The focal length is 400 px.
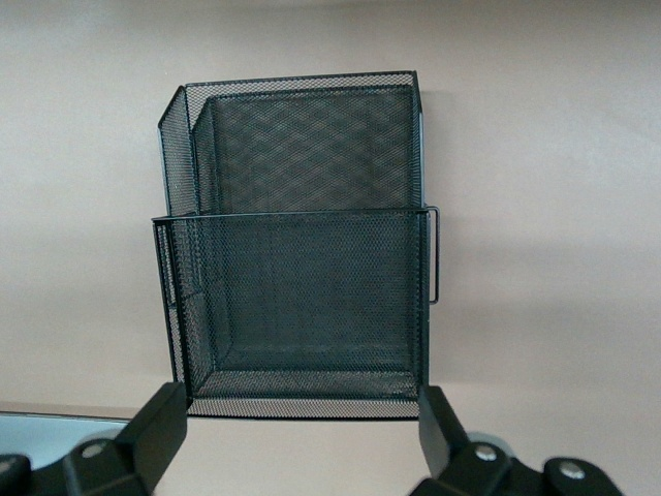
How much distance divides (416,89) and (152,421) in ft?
1.178

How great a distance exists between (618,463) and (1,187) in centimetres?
89.6

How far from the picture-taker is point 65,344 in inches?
22.08

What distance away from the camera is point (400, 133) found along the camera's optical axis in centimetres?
47.4

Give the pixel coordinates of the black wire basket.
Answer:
(300, 300)

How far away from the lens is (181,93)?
0.409 meters

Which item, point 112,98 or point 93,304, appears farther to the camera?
point 93,304

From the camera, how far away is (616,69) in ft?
1.454

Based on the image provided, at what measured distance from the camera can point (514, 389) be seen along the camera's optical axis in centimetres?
51.7

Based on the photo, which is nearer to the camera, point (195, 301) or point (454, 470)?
point (454, 470)

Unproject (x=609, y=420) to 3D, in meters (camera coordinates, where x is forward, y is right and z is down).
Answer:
(0.513, 0.359, 0.221)

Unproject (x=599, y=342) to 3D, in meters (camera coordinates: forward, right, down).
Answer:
(0.497, 0.335, 0.117)

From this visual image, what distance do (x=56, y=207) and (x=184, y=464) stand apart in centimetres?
40.3

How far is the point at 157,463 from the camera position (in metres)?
0.125

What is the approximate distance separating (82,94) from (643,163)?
68.4 cm

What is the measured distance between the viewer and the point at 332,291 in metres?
0.505

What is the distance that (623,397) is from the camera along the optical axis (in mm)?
506

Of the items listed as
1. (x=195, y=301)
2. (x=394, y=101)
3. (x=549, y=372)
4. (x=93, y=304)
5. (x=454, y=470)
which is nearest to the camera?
(x=454, y=470)
